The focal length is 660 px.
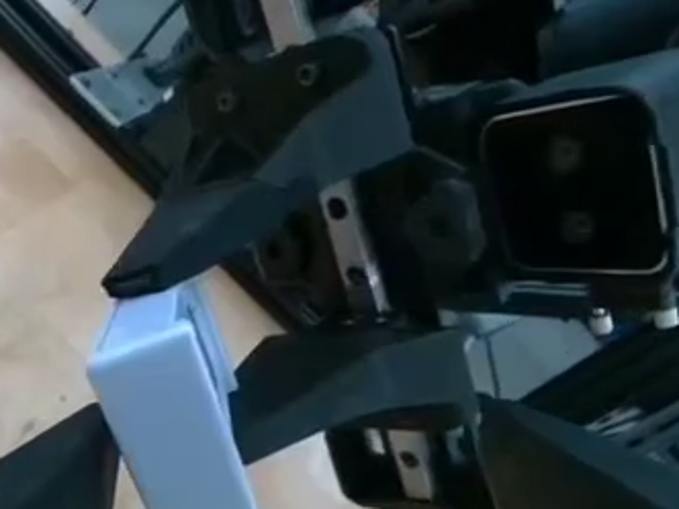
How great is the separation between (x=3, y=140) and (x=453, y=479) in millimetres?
342

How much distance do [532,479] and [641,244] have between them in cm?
8.8

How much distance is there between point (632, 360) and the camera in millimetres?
516

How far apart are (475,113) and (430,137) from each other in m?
0.012

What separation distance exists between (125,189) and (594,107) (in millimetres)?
382

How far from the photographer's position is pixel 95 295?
1.205 ft

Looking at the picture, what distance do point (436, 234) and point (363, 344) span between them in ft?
0.122

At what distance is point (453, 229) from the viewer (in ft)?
0.588

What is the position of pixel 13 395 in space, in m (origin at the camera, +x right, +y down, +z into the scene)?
(-0.146, 0.063, 0.275)

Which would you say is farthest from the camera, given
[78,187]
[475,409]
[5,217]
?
[78,187]

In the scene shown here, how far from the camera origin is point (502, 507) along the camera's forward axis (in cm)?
10.1

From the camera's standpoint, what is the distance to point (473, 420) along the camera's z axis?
0.560 feet

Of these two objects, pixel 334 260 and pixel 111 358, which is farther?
pixel 334 260

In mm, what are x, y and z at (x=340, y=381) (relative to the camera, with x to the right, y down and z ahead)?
(0, 28, 148)

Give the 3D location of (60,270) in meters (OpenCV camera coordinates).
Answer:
(-0.158, 0.009, 0.357)

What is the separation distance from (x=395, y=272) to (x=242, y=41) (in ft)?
0.251

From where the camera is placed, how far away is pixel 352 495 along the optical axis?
0.216 m

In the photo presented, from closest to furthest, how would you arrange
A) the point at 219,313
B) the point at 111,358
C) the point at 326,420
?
the point at 111,358, the point at 326,420, the point at 219,313

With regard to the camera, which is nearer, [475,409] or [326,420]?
[326,420]

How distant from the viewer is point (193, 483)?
0.092 m

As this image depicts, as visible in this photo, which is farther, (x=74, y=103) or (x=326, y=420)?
(x=74, y=103)

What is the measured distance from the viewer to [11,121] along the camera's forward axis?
41.5 centimetres

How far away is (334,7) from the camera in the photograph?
6.70 inches
